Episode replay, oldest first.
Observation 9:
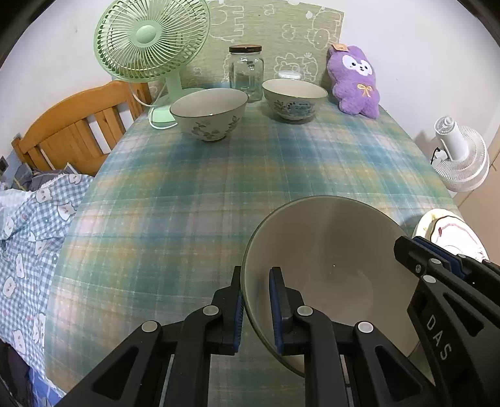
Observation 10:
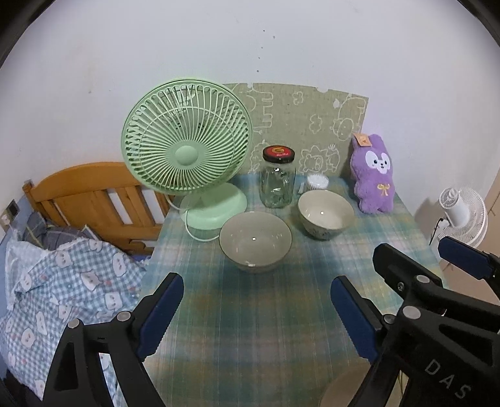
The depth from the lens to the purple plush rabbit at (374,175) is 443 mm.
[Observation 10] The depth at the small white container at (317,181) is 458 mm.
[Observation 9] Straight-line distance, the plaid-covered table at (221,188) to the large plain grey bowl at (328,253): 159 mm.
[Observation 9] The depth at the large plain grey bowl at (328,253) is 145 mm.
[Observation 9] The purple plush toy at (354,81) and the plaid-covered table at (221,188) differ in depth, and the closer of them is the plaid-covered table.
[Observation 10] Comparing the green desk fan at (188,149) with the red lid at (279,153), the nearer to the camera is the green desk fan.
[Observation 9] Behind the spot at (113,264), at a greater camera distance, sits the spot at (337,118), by 202 mm.
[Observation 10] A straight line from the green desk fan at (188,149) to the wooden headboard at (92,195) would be 604 mm long.
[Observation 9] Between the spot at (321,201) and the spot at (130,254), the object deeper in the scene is the spot at (130,254).
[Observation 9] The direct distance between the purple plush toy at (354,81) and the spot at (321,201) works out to 426 mm.
